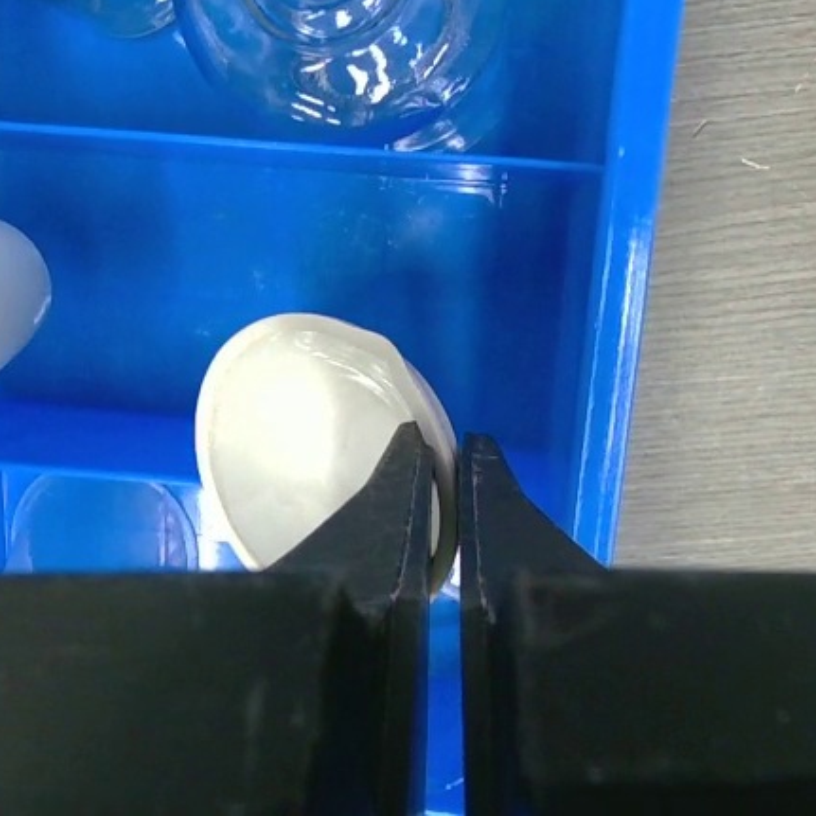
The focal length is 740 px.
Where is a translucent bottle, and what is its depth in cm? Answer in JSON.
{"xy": [351, 19], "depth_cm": 15.6}
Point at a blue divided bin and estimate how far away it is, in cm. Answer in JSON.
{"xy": [182, 228], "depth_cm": 22.9}
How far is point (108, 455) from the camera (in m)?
0.192
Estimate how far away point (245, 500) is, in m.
0.159
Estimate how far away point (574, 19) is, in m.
0.209
